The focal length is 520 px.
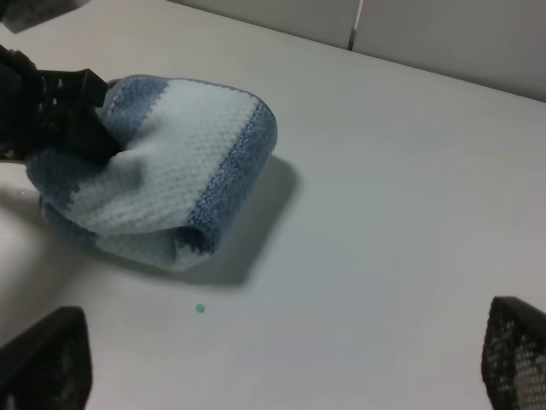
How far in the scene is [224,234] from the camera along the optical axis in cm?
41.3

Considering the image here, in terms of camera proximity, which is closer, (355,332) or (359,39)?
(355,332)

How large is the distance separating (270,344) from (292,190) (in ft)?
0.515

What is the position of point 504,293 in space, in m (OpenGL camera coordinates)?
(0.194, -0.073, -0.441)

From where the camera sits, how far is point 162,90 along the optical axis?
0.460 metres

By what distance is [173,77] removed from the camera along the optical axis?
57.9 cm

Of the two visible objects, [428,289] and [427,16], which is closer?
[428,289]

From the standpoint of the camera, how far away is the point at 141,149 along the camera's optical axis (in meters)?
0.397

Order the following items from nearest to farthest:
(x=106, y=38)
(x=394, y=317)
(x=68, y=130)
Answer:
(x=68, y=130) < (x=394, y=317) < (x=106, y=38)

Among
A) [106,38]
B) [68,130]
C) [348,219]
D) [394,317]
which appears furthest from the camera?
[106,38]

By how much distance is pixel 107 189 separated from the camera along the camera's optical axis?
0.387m

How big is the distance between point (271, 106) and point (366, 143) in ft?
0.361

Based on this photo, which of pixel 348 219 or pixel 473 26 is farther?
pixel 473 26

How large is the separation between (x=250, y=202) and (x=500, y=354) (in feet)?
1.237

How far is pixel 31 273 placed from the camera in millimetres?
409

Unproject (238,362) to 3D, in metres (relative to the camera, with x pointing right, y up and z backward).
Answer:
(-0.026, -0.114, -0.379)

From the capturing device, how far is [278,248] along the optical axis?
0.447 m

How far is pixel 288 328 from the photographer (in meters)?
0.401

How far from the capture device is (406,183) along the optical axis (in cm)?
51.2

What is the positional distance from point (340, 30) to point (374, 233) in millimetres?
320

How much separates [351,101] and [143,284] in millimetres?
314

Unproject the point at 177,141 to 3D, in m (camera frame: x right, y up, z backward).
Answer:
(-0.075, 0.051, -0.410)

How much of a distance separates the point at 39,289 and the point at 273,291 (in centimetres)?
17.9
